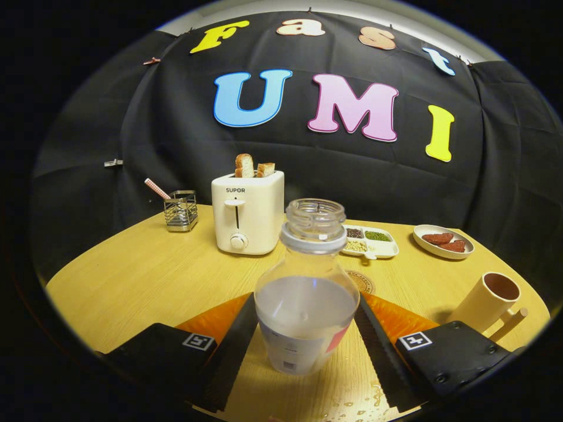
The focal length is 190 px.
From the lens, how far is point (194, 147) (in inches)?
26.53

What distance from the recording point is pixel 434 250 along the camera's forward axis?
13.57 inches

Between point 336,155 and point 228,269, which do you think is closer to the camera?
point 228,269

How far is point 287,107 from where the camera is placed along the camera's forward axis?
2.037 feet

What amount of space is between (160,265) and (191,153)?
1.812 feet

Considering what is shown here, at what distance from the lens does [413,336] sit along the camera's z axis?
55 millimetres

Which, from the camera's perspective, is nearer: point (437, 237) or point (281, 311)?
point (281, 311)

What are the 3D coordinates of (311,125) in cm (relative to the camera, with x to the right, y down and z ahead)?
(9.7, -35.9, 63.3)

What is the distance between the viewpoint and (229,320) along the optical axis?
3.94 inches

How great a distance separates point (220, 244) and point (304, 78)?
73.1cm

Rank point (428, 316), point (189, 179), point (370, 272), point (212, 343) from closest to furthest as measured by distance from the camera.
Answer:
point (212, 343) < point (428, 316) < point (370, 272) < point (189, 179)

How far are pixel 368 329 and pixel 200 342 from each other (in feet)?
0.32

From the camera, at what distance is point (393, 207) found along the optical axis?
690 mm

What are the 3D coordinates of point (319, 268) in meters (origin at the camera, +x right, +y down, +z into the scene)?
(0.019, 0.035, 0.096)

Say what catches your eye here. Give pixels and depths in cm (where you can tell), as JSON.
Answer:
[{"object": "cream cup", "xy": [486, 299]}, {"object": "small wire holder", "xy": [180, 210]}, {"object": "wooden table", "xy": [124, 281]}, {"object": "round coaster", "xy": [363, 282], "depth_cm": 26.9}, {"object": "pale toaster", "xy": [247, 212], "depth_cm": 33.2}, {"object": "shallow dish", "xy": [443, 241], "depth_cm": 39.0}]

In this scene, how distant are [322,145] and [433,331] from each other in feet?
2.28

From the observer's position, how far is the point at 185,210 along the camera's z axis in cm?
44.8

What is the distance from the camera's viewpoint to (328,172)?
676mm
